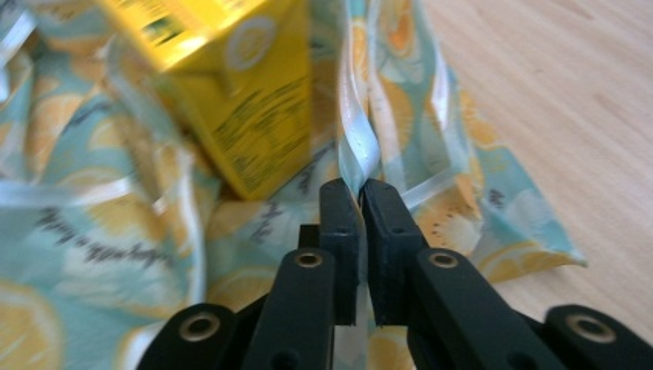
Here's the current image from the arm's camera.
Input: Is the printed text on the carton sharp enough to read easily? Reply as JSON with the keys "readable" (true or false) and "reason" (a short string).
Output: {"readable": false, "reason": "the print is blurry"}
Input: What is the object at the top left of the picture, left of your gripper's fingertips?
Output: a yellow box or carton
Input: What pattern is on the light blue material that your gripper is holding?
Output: It is printed with orange and yellow citrus slices.
Input: Using depth, how far is the spot at pixel <50, 276> from the desk at <553, 91>? Answer in a sentence.
Output: I get 0.267 m.
Input: What's the distance from my viewpoint to the desk at <553, 91>? Answer in a sentence.
Output: It's 0.198 m away.
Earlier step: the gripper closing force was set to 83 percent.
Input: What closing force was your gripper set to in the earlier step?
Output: 83 percent
